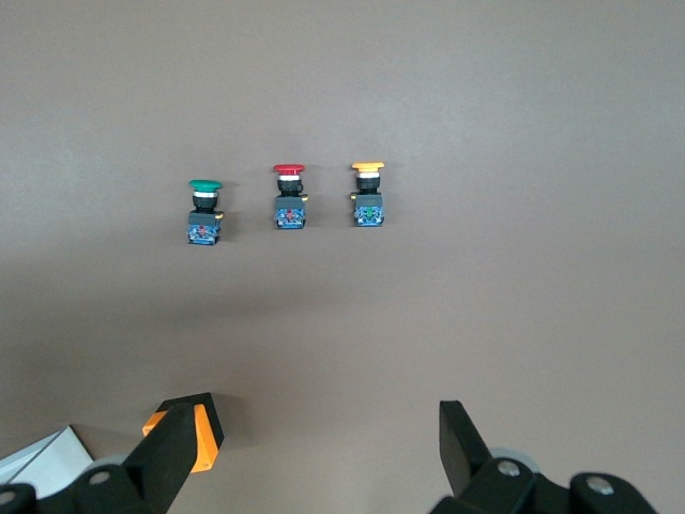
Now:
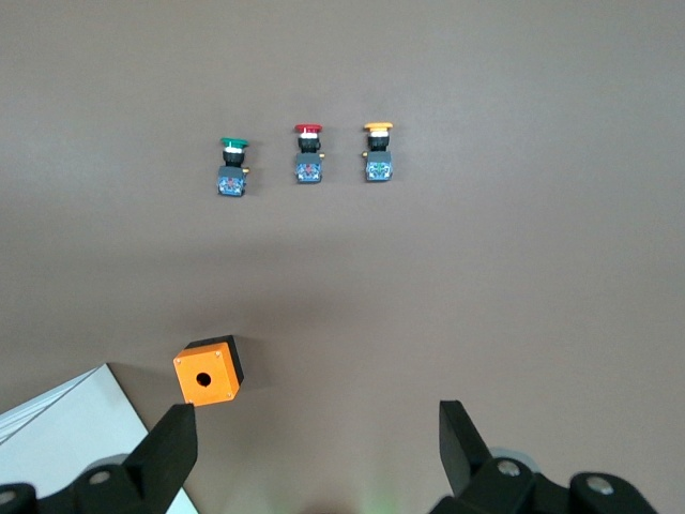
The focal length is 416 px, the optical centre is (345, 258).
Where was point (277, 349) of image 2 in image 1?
[260, 407]
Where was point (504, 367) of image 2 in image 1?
[508, 421]
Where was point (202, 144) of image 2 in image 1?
[169, 186]
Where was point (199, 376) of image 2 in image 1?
hidden
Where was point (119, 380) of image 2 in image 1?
[84, 443]
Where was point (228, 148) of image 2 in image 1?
[198, 192]
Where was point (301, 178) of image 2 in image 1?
[281, 224]
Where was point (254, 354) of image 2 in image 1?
[234, 413]
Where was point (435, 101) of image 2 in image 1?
[431, 135]
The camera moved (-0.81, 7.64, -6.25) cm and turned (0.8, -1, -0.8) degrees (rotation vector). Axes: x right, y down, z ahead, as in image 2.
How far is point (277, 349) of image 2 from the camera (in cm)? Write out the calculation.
Match in image 1: (260, 407)
Lens distortion: small
Without the rotation = (260, 407) rotated by (-0.8, 1, 0.8) degrees = (265, 412)
Disparity in y = 412 - 349 = 63 px
Pixels from centre = 412 - 258 = 154 px
Depth = (focal length * move down - pixels from centre * move ahead) / disparity = (416 * 7.64 - 154 * (-6.25)) / 63 = (3178.24 - (-962.5)) / 63 = 4140.74 / 63 = 65.7 cm
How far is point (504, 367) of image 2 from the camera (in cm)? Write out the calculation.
Match in image 1: (508, 421)
Lens distortion: small
Without the rotation = (508, 421) rotated by (-0.8, 1, 0.8) degrees = (515, 431)
Disparity in y = 431 - 367 = 64 px
Pixels from centre = 431 - 258 = 173 px
Depth = (focal length * move down - pixels from centre * move ahead) / disparity = (416 * 7.64 - 173 * (-6.25)) / 64 = (3178.24 - (-1081.25)) / 64 = 4259.49 / 64 = 66.6 cm
